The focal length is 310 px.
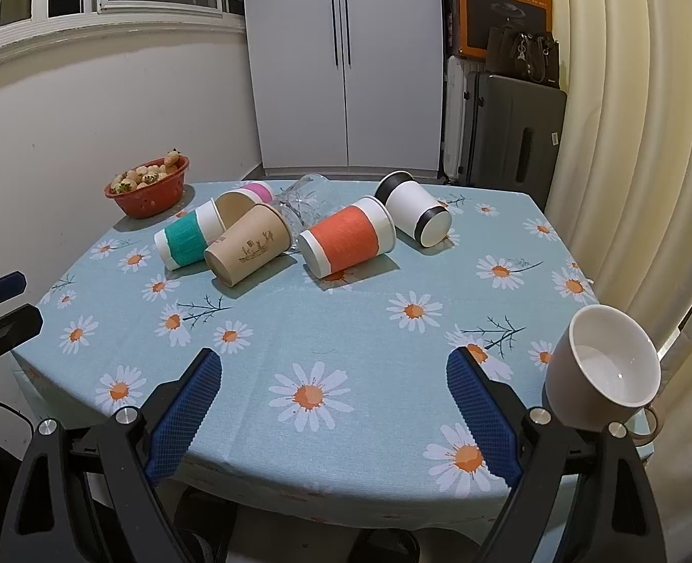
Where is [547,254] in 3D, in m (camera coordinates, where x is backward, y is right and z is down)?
(-0.368, 0.281, -0.035)

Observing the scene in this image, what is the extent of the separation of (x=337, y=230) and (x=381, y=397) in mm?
172

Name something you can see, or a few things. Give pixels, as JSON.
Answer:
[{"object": "white mug", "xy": [605, 369]}]

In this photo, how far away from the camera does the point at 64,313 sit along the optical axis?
11.83 inches

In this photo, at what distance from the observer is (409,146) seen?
1526mm

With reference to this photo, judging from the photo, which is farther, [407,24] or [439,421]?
[407,24]

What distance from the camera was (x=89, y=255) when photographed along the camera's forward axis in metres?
0.410

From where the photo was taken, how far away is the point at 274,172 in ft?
5.628

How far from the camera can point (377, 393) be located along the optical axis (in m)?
0.237

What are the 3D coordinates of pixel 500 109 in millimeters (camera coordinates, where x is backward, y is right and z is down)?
(-894, 561, -605)

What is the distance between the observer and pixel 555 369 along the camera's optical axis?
191 millimetres

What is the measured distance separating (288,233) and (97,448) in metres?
0.316

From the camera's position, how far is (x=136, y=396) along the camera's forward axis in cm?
22.4

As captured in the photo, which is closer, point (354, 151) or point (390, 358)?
point (390, 358)

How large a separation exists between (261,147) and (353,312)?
63.46 inches

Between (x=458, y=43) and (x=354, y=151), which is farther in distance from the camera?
(x=354, y=151)

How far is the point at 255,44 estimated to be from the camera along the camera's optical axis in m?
1.232

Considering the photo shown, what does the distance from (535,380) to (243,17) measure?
1.906m
